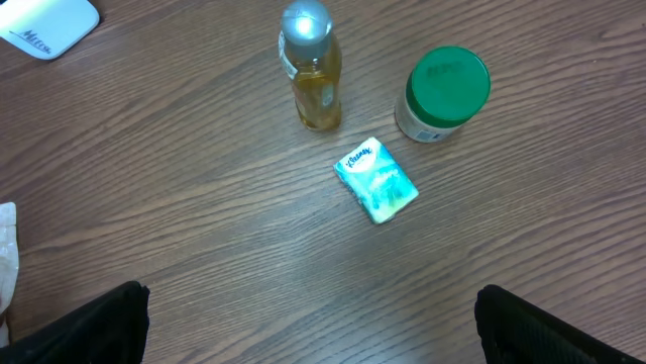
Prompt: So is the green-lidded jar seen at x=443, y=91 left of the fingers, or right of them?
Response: Right

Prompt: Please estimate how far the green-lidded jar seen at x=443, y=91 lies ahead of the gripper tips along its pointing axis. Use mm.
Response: 205mm

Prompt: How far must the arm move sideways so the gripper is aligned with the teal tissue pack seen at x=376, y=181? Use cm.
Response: 5.4cm to the right

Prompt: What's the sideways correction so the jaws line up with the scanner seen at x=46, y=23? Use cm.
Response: 29.5cm to the left

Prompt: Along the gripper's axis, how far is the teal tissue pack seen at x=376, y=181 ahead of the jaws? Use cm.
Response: 22.0cm

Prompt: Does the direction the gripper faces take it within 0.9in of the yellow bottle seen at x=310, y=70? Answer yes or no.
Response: No

